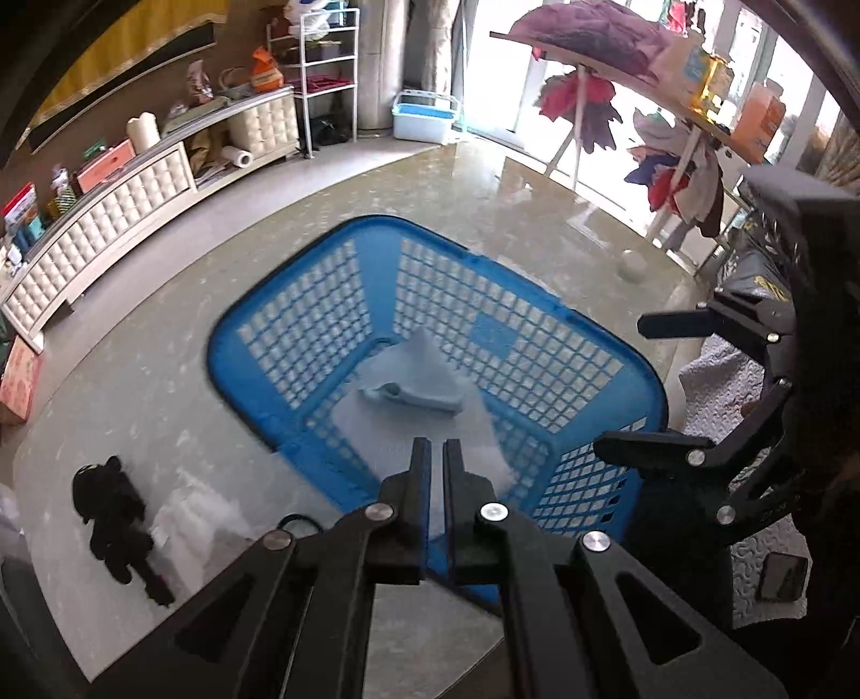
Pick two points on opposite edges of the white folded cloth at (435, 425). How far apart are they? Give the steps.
True span: about 10.0 cm
Edges: (378, 476), (477, 389)
Span in pixels = sqrt((477 - 378)^2 + (476 - 389)^2) = 132 px
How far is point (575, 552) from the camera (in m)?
0.061
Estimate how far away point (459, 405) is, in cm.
23.3
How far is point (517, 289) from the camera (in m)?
0.213
